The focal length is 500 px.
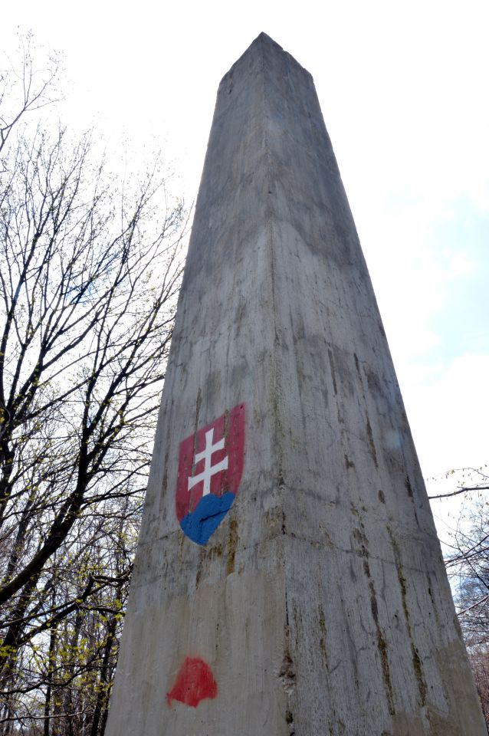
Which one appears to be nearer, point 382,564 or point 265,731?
point 265,731

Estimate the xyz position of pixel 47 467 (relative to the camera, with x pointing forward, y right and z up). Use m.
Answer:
(7.13, -2.82, -1.42)

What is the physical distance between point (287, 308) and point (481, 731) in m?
2.45

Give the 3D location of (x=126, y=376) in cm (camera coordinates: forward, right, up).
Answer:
(823, -195, -15)

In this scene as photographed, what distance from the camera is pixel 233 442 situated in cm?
276

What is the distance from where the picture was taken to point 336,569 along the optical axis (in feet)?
7.43

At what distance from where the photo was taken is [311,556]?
220 cm

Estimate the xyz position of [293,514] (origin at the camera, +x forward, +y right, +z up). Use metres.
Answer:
(2.27, 0.23, -0.67)

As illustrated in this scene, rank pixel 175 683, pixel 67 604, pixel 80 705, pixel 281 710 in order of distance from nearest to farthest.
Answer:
pixel 281 710 < pixel 175 683 < pixel 67 604 < pixel 80 705

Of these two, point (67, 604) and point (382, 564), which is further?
point (67, 604)

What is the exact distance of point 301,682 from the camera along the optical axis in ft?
6.01

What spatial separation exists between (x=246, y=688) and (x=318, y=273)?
2.56 metres

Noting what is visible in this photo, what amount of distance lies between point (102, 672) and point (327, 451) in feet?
35.3

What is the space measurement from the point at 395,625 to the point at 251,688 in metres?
0.80

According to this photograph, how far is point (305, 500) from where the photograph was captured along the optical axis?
2.37 meters

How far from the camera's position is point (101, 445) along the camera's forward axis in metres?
7.34

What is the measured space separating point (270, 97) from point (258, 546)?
403 centimetres

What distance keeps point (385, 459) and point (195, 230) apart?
275 centimetres

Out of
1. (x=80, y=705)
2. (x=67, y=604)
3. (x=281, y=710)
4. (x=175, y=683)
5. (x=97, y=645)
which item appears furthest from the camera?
(x=80, y=705)

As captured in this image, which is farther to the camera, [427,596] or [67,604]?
[67,604]

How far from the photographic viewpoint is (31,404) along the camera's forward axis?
24.1 ft

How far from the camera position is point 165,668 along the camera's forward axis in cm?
244

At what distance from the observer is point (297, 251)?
3.49m
